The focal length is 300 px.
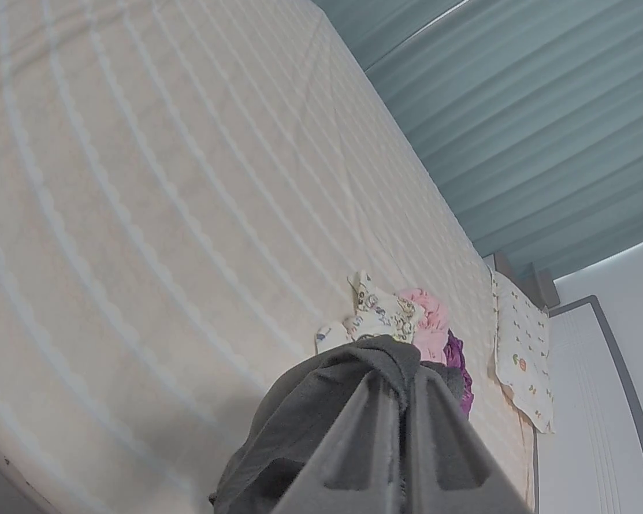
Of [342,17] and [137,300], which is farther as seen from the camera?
[342,17]

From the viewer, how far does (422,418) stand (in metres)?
0.069

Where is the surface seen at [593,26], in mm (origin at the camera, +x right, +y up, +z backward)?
(1237, 1098, -770)

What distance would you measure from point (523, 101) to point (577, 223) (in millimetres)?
791

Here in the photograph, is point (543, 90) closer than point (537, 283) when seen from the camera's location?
Yes

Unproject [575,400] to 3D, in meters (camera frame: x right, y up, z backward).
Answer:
(0.976, -0.634, -0.881)

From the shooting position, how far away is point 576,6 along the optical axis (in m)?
0.763

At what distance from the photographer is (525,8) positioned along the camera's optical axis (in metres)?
0.906

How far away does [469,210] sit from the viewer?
1.593m

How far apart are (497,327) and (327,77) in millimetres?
1155

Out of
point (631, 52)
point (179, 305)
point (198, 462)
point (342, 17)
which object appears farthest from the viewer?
point (342, 17)

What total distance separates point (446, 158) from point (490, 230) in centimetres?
52.4

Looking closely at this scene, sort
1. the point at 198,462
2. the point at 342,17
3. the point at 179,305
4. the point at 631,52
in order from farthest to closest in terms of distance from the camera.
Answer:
the point at 342,17 > the point at 631,52 > the point at 179,305 > the point at 198,462

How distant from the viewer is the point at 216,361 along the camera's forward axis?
1.217 ft

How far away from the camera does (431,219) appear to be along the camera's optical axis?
1.064 metres

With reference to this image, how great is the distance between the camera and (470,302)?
1.018m

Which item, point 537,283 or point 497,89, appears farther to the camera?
point 537,283

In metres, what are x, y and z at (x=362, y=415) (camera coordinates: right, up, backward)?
(0.009, -0.042, -0.075)

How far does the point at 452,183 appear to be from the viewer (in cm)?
156.1

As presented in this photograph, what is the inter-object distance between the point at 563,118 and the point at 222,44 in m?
1.547

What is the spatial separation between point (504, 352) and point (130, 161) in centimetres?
116.8

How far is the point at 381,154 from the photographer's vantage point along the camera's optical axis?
95.2cm
